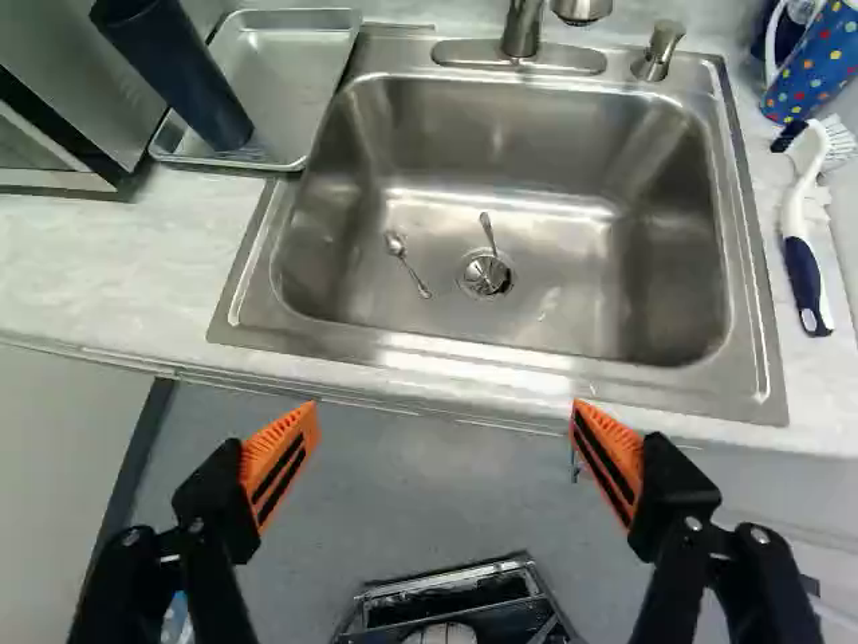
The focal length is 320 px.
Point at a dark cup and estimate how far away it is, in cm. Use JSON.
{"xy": [153, 32], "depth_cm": 29.8}
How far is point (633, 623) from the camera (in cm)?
94.5
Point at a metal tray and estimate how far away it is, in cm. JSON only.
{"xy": [282, 59], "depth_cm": 49.7}
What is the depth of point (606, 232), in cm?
58.6
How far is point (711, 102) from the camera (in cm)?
43.1
